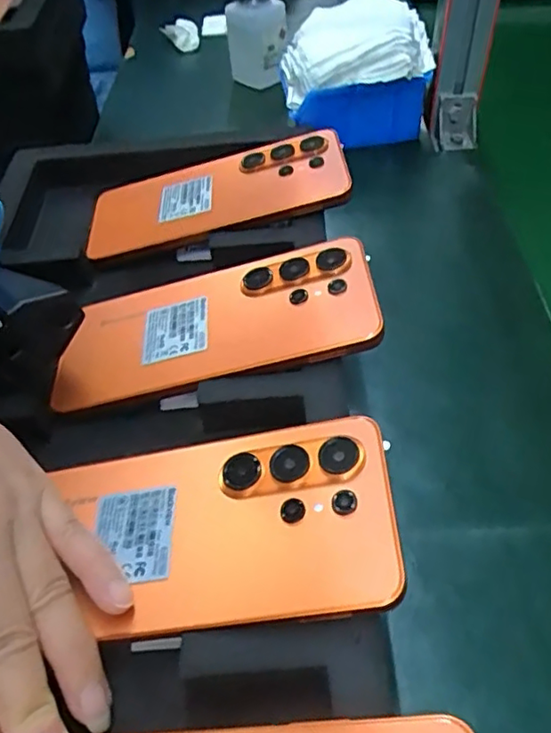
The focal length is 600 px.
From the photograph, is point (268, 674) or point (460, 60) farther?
point (460, 60)

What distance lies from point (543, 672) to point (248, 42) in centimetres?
67.0

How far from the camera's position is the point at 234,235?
1.185 ft

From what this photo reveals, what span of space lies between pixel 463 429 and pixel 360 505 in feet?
0.571

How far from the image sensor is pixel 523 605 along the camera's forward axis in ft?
0.970

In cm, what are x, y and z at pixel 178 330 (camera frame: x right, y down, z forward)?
(-5.1, -1.9, 31.5)

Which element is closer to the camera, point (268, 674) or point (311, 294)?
point (268, 674)

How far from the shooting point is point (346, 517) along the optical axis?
8.68 inches

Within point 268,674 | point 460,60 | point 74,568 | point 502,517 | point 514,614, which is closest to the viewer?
point 268,674

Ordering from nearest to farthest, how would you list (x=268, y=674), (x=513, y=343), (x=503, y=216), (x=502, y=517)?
1. (x=268, y=674)
2. (x=502, y=517)
3. (x=513, y=343)
4. (x=503, y=216)

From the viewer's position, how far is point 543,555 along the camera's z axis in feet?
1.020

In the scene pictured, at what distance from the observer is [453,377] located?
0.401 metres

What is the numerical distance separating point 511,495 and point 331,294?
0.157 meters

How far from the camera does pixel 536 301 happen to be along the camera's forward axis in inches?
17.33

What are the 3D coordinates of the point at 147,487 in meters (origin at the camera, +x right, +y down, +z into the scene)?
(-0.054, 0.051, 0.252)

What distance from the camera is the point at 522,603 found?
0.296m

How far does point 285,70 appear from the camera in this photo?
24.56 inches

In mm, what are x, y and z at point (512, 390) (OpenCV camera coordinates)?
(155, 16, 390)

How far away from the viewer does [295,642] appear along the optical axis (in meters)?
0.203

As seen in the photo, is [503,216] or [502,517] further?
[503,216]

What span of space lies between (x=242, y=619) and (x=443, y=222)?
1.335ft

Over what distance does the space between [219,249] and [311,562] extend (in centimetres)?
20.7
